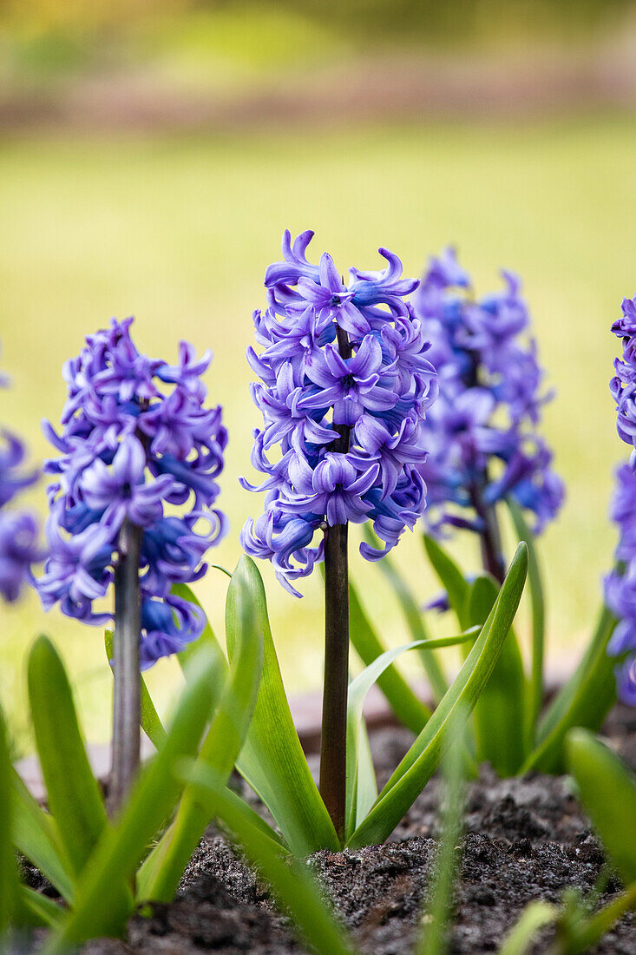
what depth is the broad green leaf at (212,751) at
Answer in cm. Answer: 51.3cm.
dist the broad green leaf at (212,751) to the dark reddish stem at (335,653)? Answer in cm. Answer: 8.3cm.
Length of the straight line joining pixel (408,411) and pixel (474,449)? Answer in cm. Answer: 19.9cm.
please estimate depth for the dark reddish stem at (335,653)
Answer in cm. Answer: 58.0cm.
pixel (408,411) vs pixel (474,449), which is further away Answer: Pixel (474,449).
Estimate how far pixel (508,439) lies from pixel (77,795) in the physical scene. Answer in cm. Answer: 32.1cm.
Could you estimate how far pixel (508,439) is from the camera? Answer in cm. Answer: 75.9cm.
